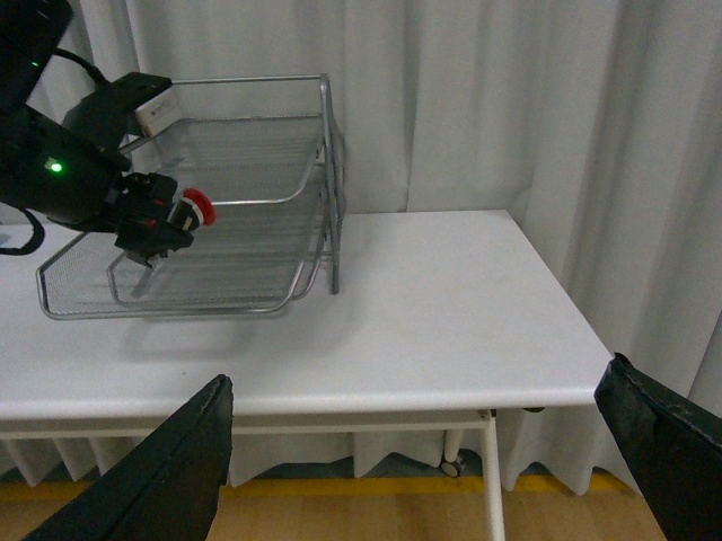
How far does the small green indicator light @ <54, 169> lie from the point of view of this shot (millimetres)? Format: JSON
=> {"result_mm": 285}
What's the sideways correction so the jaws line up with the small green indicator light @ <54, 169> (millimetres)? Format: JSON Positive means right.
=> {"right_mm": -205}
